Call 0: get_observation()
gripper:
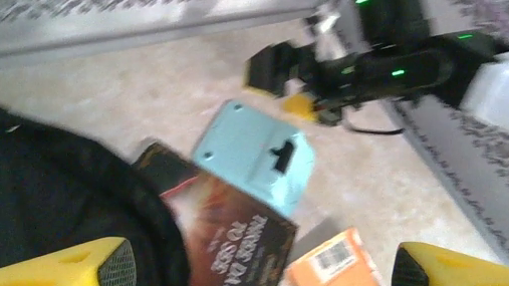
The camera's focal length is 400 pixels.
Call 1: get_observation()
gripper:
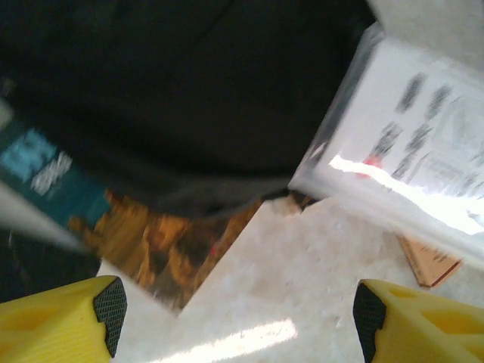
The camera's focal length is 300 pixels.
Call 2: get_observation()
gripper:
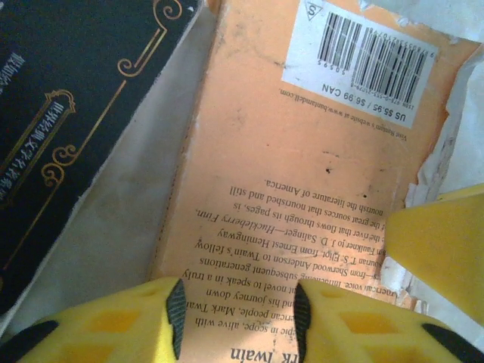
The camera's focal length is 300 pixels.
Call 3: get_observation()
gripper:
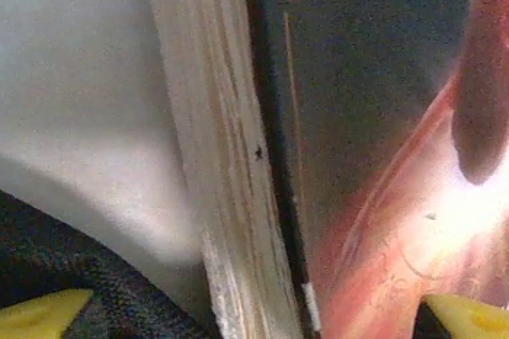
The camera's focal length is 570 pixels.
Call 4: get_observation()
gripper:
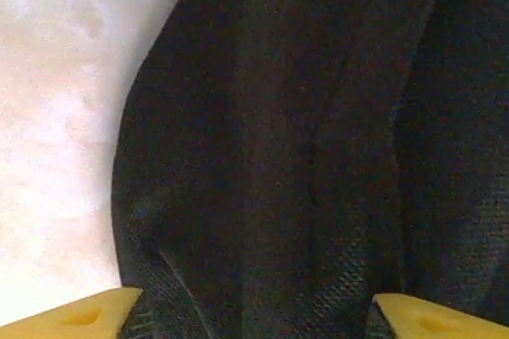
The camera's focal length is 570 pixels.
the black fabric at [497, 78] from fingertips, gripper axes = Right 7 cm, up 1 cm, forward 8 cm
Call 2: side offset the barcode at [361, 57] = Right 4 cm
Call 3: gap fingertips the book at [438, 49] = 6 cm
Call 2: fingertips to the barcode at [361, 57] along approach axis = 5 cm
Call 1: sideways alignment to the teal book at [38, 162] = Left 17 cm
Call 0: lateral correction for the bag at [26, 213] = Left
